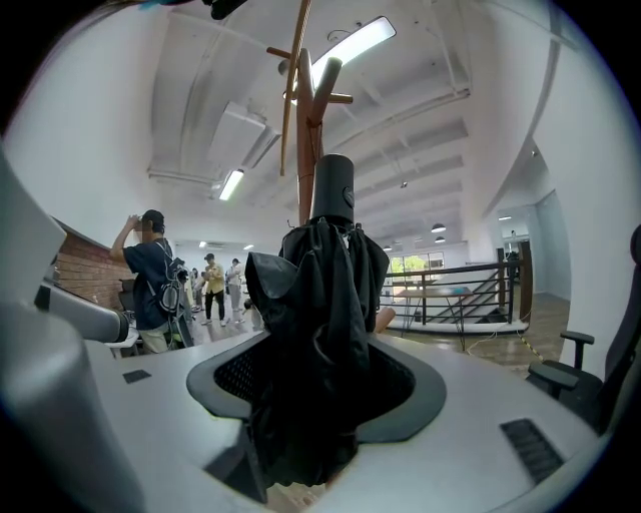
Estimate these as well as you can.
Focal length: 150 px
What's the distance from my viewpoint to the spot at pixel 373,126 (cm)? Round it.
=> 184 centimetres or so.
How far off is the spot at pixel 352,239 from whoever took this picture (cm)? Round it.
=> Estimated at 10 centimetres.
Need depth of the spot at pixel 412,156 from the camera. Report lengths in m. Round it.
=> Around 2.54 metres.
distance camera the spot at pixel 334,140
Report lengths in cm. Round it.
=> It's 219 centimetres away.
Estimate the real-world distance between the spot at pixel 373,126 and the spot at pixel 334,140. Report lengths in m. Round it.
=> Roughly 0.68 metres.
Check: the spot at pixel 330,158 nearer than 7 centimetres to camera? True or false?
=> False.
